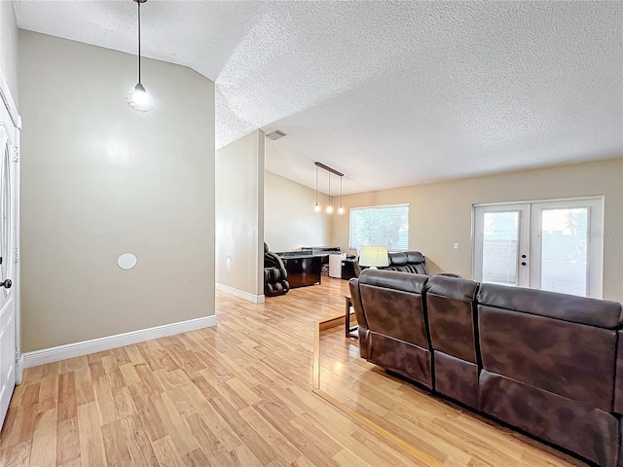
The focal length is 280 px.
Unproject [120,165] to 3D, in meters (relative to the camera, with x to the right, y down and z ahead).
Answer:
(-2.13, -0.75, 3.09)

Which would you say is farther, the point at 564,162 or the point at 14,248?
the point at 564,162

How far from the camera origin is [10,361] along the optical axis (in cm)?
213

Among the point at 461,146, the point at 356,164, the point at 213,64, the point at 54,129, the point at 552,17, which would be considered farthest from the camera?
the point at 356,164

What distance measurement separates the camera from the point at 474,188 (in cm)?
582

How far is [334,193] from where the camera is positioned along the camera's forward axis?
28.7ft

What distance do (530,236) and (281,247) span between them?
5.64m

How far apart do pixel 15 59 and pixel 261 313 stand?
3.84m

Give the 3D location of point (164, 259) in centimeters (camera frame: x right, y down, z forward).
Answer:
(-181, 32, 340)

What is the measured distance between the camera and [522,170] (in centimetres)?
518

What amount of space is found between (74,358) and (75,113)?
8.21 ft

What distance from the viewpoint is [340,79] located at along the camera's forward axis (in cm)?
338

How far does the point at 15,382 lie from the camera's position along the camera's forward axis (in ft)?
7.55

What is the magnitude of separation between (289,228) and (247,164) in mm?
3141

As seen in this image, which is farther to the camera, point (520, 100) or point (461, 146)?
point (461, 146)

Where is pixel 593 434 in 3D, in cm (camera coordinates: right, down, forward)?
(153, 109, 150)

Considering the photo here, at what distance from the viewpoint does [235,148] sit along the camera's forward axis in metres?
5.64

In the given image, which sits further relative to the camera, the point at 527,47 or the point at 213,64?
the point at 213,64

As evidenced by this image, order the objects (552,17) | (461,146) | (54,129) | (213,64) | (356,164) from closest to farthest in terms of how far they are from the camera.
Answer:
(552,17) < (54,129) < (213,64) < (461,146) < (356,164)

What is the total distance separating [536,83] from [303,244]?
20.9ft

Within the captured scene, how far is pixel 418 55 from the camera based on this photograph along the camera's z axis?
112 inches

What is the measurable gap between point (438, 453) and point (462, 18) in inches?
129

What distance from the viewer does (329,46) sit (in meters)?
2.88
